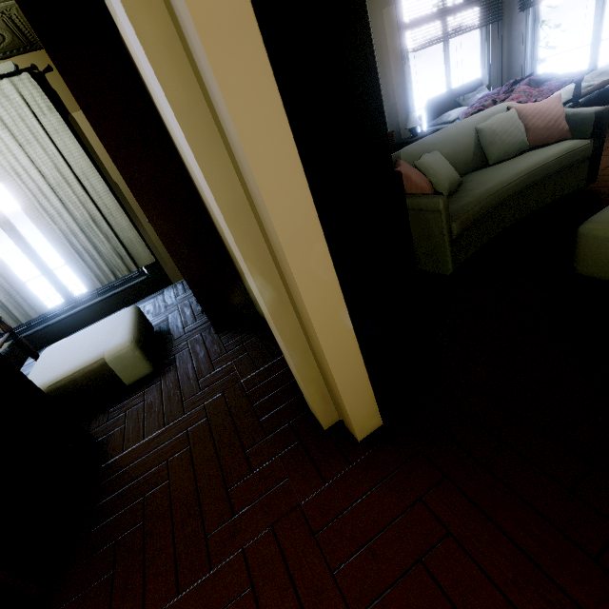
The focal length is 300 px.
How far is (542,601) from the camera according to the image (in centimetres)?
90

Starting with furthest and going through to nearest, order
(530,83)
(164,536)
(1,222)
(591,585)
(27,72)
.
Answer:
1. (530,83)
2. (1,222)
3. (27,72)
4. (164,536)
5. (591,585)

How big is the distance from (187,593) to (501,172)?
3342 millimetres

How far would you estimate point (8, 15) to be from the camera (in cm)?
245

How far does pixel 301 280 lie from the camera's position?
1038mm

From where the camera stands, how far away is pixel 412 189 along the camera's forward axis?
2.22m

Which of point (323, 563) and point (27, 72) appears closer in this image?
point (323, 563)

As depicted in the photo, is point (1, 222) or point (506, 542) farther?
point (1, 222)

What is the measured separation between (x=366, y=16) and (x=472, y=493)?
5.51ft

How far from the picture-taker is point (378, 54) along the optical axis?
15.4 feet

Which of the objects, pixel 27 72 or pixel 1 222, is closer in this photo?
pixel 27 72

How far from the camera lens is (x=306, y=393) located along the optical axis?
149 centimetres

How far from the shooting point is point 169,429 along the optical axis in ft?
6.59

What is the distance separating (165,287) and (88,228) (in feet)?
3.88

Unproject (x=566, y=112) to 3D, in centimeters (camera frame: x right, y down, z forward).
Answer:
(230, -168, 267)

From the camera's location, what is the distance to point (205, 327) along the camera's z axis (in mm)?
3035

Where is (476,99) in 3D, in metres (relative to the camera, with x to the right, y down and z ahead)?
(3.00, -3.58, 5.31)

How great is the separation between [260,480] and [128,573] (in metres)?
0.66

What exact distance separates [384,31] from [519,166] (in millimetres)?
3678

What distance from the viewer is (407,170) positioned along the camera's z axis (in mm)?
2262

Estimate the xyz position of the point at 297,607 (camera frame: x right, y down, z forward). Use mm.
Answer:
(-25, 1063, 1068)

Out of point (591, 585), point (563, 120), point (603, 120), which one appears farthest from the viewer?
point (563, 120)

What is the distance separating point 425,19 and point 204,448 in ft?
22.0
